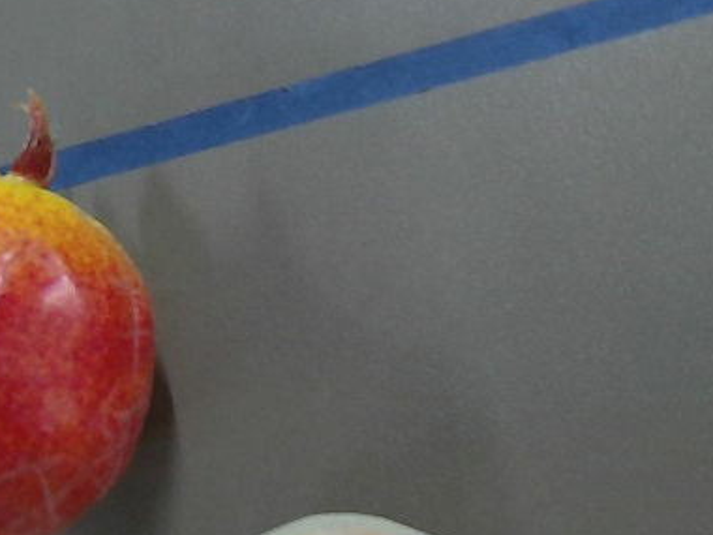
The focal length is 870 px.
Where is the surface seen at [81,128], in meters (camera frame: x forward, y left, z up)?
(0.213, 0.069, 0.035)

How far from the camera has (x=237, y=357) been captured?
20.0 cm

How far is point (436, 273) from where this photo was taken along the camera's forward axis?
7.70 inches

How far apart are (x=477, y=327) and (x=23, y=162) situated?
0.104 m

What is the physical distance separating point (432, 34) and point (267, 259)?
0.064m

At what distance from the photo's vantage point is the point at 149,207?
207 millimetres

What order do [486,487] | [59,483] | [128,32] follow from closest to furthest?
1. [59,483]
2. [486,487]
3. [128,32]

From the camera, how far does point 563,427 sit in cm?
18.8

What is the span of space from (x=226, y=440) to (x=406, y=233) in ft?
0.206

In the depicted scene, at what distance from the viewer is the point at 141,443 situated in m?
0.200

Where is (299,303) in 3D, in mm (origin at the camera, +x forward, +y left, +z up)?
(199, 13, -8)

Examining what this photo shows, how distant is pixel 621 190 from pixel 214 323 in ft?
0.312

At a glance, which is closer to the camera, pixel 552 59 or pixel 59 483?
pixel 59 483

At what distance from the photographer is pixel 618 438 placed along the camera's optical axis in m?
0.186

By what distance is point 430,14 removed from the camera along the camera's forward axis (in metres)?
0.203

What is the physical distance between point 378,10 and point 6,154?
0.100 meters

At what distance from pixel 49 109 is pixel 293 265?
0.076m

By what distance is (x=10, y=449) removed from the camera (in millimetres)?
146

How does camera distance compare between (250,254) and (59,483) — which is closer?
(59,483)

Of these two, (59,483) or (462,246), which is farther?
(462,246)

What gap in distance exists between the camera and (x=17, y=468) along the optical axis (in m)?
0.147

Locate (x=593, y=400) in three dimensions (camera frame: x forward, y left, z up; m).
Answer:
(0.188, -0.050, -0.028)

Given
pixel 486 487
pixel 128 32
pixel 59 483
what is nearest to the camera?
pixel 59 483
